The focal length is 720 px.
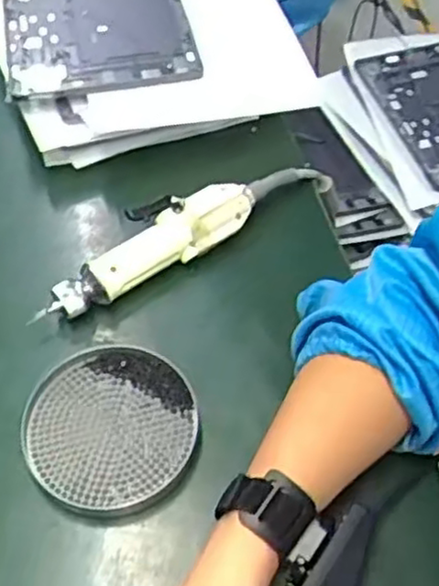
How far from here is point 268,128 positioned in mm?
648

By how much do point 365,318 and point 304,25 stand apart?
0.919 m

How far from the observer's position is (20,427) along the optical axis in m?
0.494

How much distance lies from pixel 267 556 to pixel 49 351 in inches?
8.61

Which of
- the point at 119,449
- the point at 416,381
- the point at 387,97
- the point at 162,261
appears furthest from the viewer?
the point at 387,97

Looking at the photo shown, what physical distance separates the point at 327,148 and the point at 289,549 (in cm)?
55.0

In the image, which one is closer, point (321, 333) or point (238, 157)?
point (321, 333)

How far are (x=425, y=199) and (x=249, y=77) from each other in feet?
0.880

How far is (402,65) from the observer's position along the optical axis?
93.9 cm

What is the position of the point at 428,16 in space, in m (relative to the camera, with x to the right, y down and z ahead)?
(0.580, -0.766, 1.944)

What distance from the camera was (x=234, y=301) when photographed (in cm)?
56.0

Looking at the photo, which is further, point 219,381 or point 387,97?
point 387,97

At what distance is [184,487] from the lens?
1.553ft

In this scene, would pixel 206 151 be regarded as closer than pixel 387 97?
Yes

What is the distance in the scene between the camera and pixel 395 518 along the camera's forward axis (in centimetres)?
46.1

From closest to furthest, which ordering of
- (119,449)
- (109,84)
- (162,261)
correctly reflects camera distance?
(119,449)
(162,261)
(109,84)

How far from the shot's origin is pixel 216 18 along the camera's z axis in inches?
31.72

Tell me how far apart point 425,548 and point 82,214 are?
37.1cm

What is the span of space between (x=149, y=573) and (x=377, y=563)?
140 mm

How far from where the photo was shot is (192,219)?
0.564 m

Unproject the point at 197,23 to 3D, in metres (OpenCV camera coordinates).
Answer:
(-0.025, -0.309, 0.810)

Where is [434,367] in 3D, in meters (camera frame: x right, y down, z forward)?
(0.130, 0.045, 0.431)

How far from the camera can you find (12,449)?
484 millimetres
